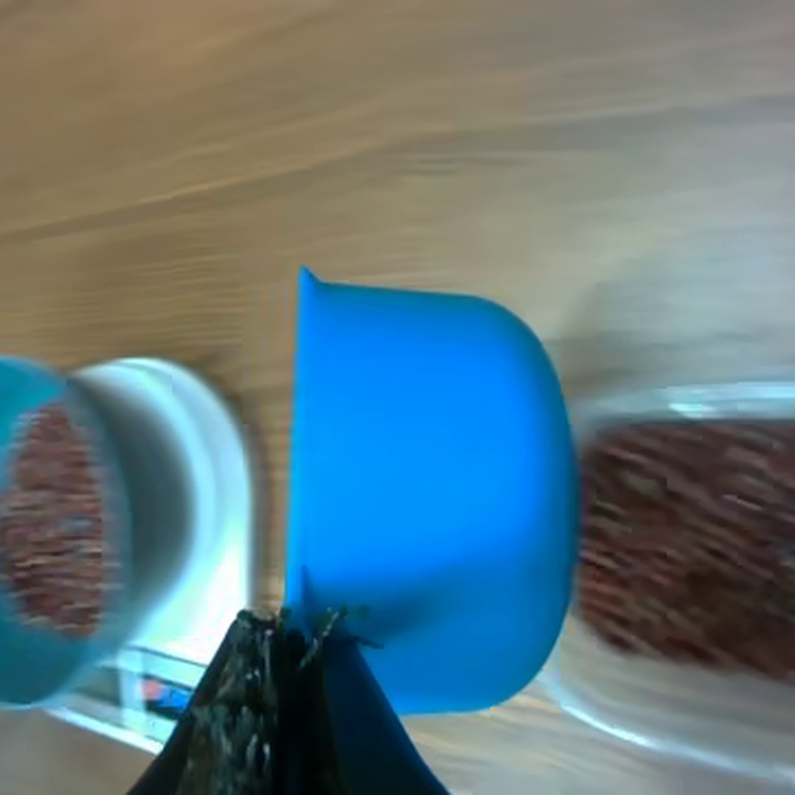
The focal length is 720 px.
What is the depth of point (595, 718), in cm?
29.9
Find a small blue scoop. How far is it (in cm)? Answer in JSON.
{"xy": [433, 509], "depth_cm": 10.4}
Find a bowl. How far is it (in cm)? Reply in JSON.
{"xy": [12, 663], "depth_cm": 36.2}
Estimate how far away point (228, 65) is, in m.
0.400
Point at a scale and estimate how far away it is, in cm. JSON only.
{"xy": [173, 427], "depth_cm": 36.1}
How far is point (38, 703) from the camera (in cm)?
32.0
